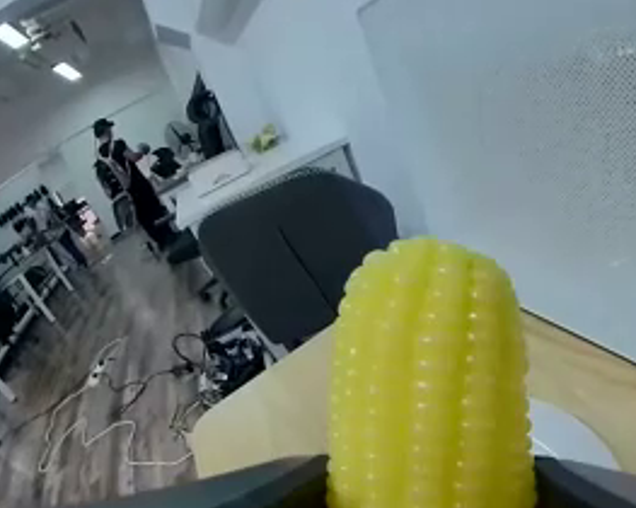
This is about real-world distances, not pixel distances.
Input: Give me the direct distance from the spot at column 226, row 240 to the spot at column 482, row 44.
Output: roughly 65.6 centimetres
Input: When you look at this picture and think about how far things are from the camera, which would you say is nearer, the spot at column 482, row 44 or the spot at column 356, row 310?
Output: the spot at column 356, row 310
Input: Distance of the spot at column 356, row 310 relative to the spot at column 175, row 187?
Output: roughly 306.2 centimetres
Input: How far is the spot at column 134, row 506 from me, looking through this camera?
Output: roughly 5.8 centimetres
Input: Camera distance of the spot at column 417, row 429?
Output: roughly 6.7 centimetres
